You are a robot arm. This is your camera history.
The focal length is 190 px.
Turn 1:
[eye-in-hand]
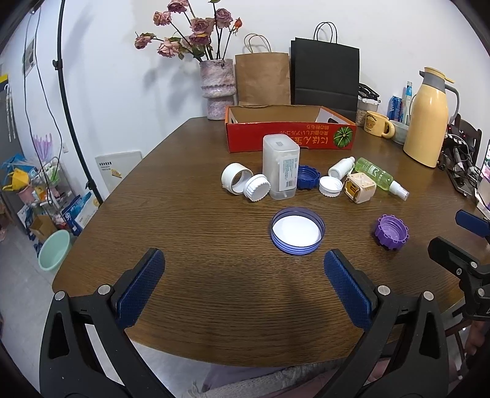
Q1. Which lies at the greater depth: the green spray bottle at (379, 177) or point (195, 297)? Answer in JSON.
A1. {"result": "green spray bottle at (379, 177)"}

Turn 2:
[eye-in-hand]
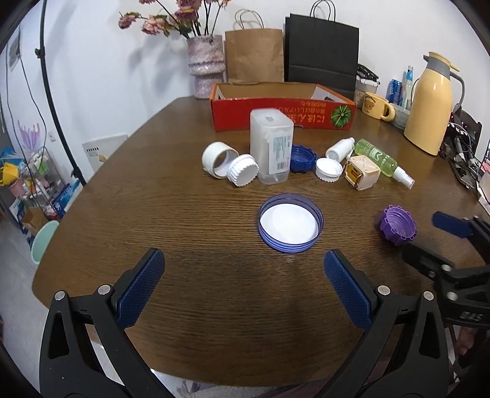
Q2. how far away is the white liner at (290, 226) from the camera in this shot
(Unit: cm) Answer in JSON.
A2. {"result_cm": 18.6}

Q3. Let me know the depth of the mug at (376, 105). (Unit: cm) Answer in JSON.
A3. {"result_cm": 46.6}

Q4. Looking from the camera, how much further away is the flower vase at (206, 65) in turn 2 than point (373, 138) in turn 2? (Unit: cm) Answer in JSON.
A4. {"result_cm": 13.7}

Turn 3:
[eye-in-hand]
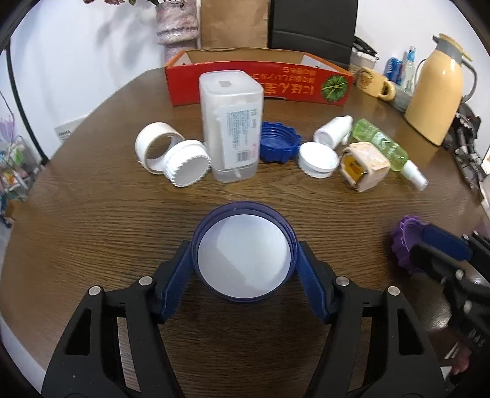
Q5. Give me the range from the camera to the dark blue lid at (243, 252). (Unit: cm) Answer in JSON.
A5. {"result_cm": 11.8}

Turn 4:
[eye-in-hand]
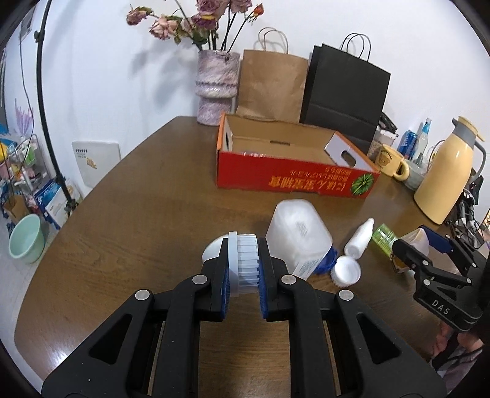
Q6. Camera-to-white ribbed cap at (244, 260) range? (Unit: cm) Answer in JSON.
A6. {"result_cm": 9.5}

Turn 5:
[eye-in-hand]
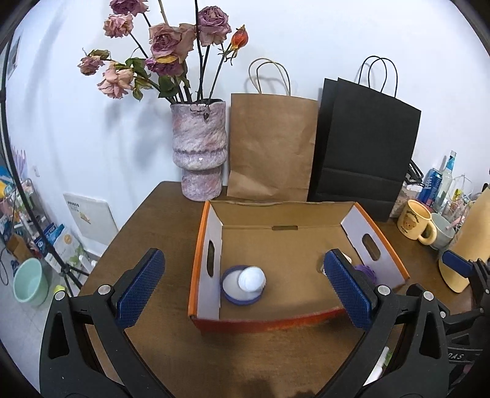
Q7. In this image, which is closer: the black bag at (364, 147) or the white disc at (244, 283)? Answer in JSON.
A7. {"result": "white disc"}

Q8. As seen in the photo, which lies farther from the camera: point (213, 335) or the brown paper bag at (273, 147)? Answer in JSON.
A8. {"result": "brown paper bag at (273, 147)"}

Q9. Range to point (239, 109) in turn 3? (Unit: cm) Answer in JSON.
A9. {"result_cm": 11.3}

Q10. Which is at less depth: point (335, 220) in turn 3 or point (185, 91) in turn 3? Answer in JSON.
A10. {"result": "point (335, 220) in turn 3"}

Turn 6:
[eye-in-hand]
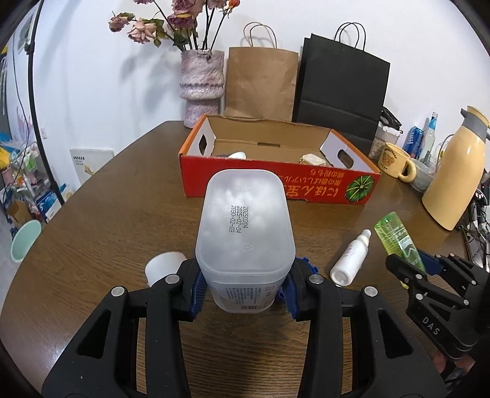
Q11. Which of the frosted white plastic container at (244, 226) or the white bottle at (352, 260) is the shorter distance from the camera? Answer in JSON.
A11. {"result": "frosted white plastic container"}

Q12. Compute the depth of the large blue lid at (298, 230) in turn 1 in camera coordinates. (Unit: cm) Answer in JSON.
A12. {"result_cm": 22.5}

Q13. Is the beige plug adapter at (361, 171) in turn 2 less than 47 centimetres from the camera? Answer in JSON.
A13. {"result": true}

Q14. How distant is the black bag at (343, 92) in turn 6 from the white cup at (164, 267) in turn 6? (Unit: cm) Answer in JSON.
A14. {"result_cm": 53.4}

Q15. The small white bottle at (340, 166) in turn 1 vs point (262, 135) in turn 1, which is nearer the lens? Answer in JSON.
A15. {"result": "small white bottle at (340, 166) in turn 1"}

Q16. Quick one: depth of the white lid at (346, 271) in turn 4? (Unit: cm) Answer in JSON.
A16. {"result_cm": 19.1}

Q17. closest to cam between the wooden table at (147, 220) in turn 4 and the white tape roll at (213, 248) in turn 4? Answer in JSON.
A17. {"result": "white tape roll"}

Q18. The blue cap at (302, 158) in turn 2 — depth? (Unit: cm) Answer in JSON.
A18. {"result_cm": 26.7}

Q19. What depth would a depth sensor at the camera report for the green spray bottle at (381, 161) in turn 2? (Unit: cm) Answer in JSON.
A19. {"result_cm": 24.8}

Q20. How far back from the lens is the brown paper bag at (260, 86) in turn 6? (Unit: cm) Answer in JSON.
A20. {"result_cm": 46.2}

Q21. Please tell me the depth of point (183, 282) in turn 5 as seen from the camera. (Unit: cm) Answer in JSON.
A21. {"result_cm": 26.8}

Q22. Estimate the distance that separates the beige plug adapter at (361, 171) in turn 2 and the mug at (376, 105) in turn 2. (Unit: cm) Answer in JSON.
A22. {"result_cm": 47.0}

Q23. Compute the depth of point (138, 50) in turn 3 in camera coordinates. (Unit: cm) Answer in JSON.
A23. {"result_cm": 45.0}

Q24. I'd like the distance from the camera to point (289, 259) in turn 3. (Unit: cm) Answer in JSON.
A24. {"result_cm": 11.4}

